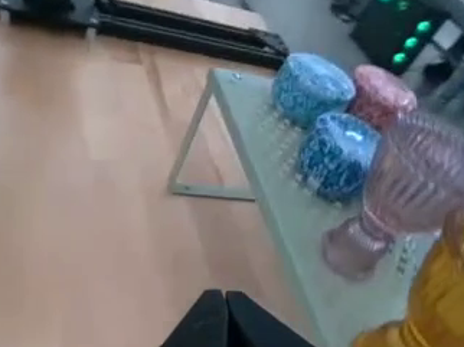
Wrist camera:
If I poke the blue patterned holder at pixel <311, 85> on its left side, will it slide toward the centre of the photo?
no
Suppose a sheet of paper hides the photo's left half. Would most of the pink goblet at pixel <434, 174> be hidden?
no
